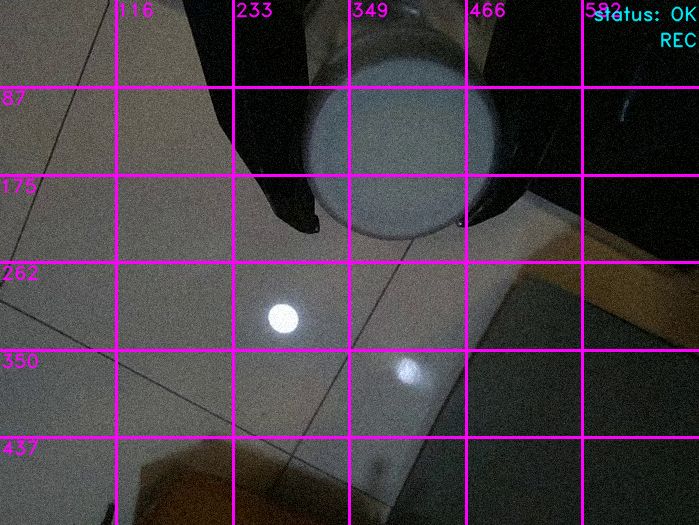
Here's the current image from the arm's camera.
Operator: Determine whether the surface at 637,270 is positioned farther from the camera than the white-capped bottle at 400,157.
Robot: Yes.
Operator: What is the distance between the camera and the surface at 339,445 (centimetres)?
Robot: Roughly 80.2 centimeters.
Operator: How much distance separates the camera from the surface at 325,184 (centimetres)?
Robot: 8.0 centimeters from the camera.
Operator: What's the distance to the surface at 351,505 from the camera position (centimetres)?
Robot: I'd estimate 82.1 centimeters.
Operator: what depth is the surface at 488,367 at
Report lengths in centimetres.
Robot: 72.9 centimeters or so.
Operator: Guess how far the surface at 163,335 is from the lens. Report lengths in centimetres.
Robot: That's 79.1 centimeters.
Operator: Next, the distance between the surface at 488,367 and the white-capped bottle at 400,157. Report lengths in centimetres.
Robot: The distance is about 71.5 centimeters.
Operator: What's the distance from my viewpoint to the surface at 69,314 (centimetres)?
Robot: It's 79.8 centimeters away.
